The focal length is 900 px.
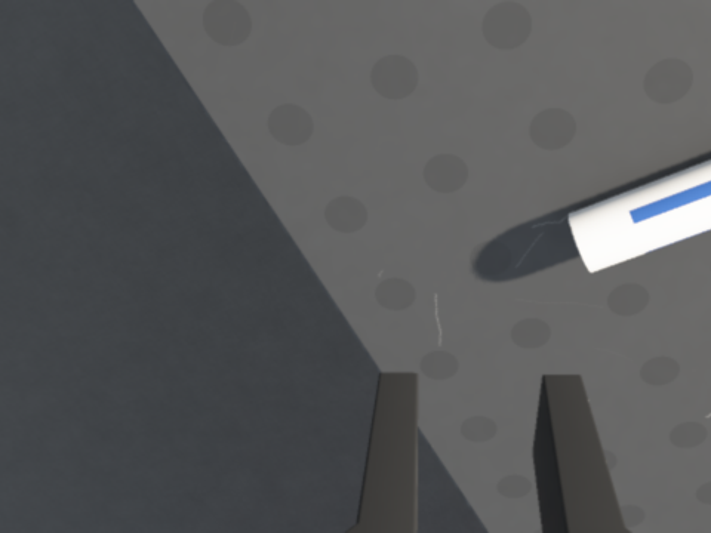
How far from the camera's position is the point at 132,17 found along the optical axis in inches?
44.12

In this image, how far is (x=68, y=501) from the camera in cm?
166.1

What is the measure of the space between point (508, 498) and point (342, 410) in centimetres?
115.2

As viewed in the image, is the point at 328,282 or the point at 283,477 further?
the point at 283,477

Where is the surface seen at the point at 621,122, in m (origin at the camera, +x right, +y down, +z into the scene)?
(0.074, -0.040, 0.248)

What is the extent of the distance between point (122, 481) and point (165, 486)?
77 mm

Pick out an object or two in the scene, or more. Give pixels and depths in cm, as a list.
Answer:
- battery (695,200): 24.1 cm

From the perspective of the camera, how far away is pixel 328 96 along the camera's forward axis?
0.25 m

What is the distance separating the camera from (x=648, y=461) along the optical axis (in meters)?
0.32

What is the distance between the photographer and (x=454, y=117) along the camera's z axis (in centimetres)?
25.2

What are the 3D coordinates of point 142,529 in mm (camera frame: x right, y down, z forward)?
(-395, 490, 1693)

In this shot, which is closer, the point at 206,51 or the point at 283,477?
the point at 206,51

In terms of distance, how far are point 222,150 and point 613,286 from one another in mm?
986

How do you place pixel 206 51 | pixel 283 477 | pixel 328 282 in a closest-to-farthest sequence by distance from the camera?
1. pixel 206 51
2. pixel 328 282
3. pixel 283 477

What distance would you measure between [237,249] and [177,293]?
131 millimetres

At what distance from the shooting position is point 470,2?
23.2cm

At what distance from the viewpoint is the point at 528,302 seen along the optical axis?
0.29m

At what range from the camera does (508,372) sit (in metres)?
0.30
